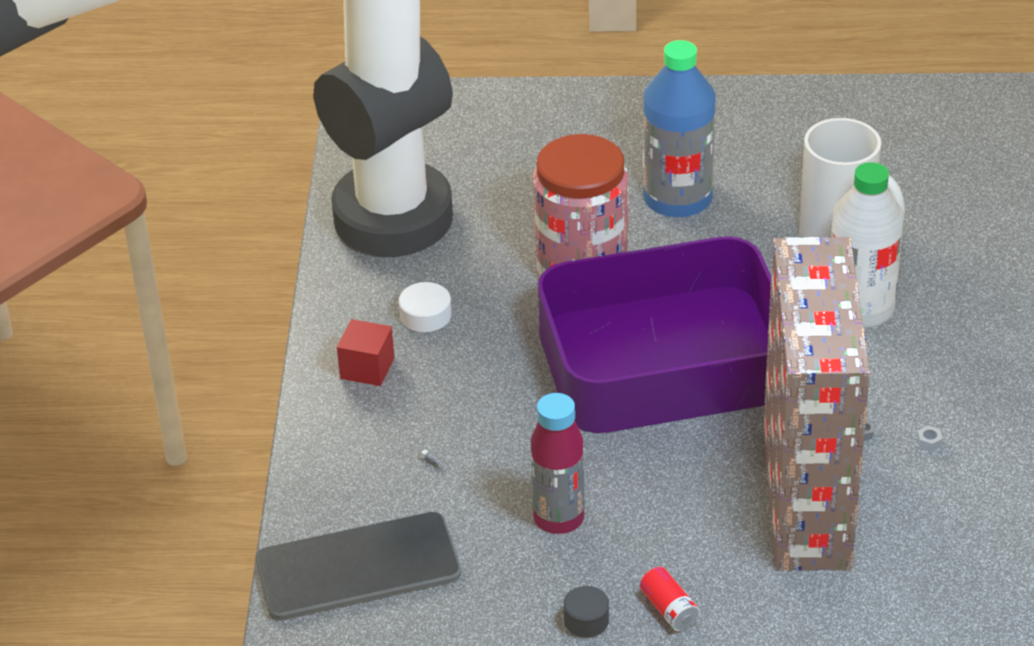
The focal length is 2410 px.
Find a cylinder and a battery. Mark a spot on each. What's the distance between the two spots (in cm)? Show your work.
Cylinder: pixel (586, 611), depth ≈ 191.7 cm
Battery: pixel (670, 598), depth ≈ 192.3 cm
Gap across the image ≈ 6.8 cm
Depth gap = 192.3 − 191.7 = 0.6 cm
Total distance = √(gap across the image² + depth gap²) = √(6.8² + 0.6²) = 6.8 cm
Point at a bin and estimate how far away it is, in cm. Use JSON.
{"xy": [657, 333], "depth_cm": 219.0}
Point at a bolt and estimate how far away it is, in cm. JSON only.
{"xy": [430, 458], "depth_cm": 207.6}
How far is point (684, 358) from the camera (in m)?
2.16
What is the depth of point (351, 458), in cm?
208.7
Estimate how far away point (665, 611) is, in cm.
192.3
